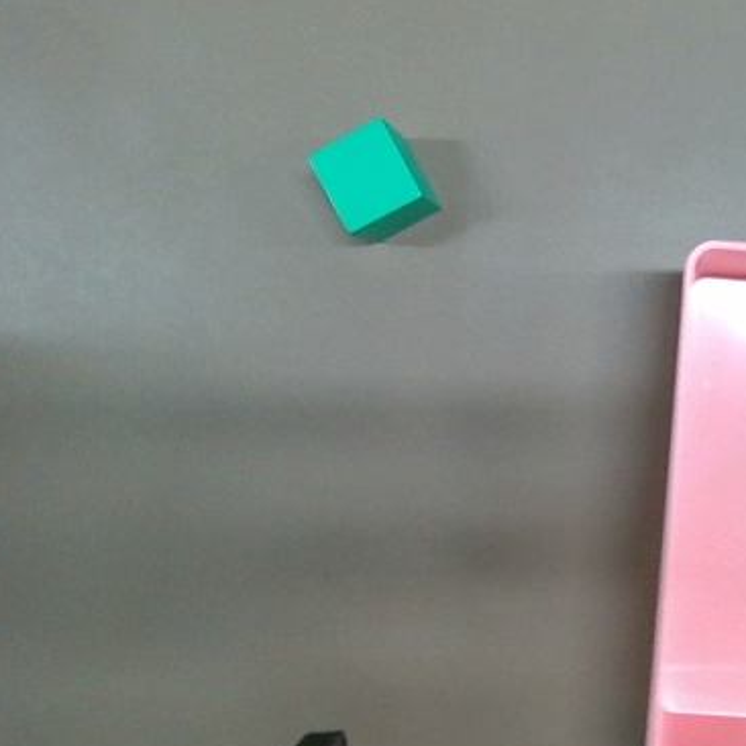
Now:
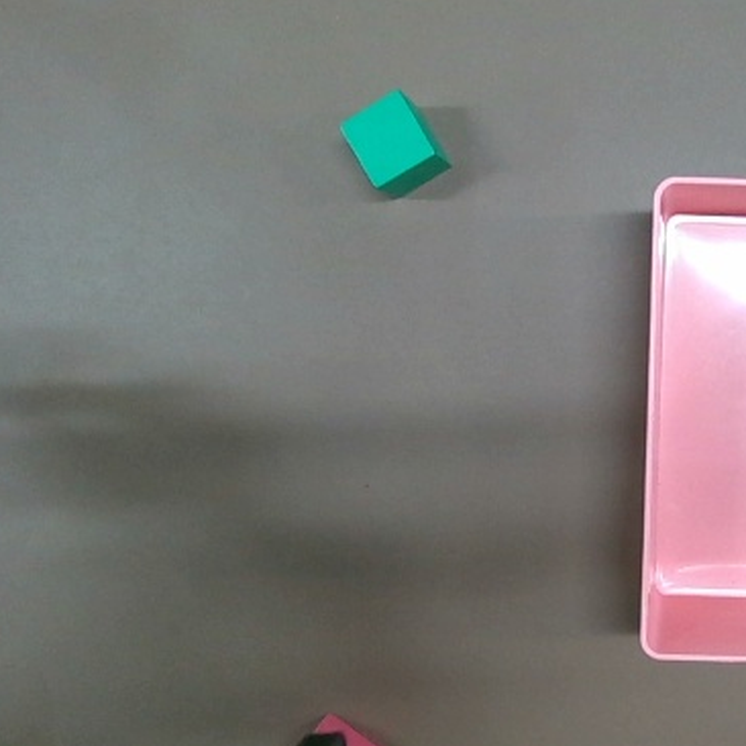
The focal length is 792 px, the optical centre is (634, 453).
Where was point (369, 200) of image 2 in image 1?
[342, 245]
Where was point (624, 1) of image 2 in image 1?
[654, 26]
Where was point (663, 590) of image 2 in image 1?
[672, 709]
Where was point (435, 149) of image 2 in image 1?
[422, 190]
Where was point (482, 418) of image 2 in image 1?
[466, 503]
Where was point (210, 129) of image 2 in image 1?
[156, 152]
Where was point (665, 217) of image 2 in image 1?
[695, 282]
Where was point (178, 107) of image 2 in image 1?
[117, 124]
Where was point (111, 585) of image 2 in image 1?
[15, 681]
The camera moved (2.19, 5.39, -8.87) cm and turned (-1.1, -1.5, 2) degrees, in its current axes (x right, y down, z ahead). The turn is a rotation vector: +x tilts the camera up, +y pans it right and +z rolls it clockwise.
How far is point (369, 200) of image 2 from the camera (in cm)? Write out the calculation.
Same point in image 1: (342, 245)
Lens distortion: small
Without the rotation = (342, 245) rotated by (1.1, 1.5, -2) degrees = (357, 241)
Shift in y = 241 - 200 = 41 px
Pixels from centre = 241 - 453 = -212 px
Depth = (focal length * move down - pixels from centre * move ahead) / shift = (792 * 5.39 - (-212) * (-8.87)) / 41 = (4268.88 - 1880.44) / 41 = 2388.44 / 41 = 58.3 cm
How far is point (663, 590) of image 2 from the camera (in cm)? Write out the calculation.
Same point in image 1: (672, 709)
Lens distortion: small
Without the rotation = (672, 709) rotated by (1.1, 1.5, -2) degrees = (701, 691)
Shift in y = 691 - 590 = 101 px
Pixels from centre = 691 - 453 = 238 px
Depth = (focal length * move down - pixels from centre * move ahead) / shift = (792 * 5.39 - 238 * (-8.87)) / 101 = (4268.88 - (-2111.06)) / 101 = 6379.94 / 101 = 63.2 cm
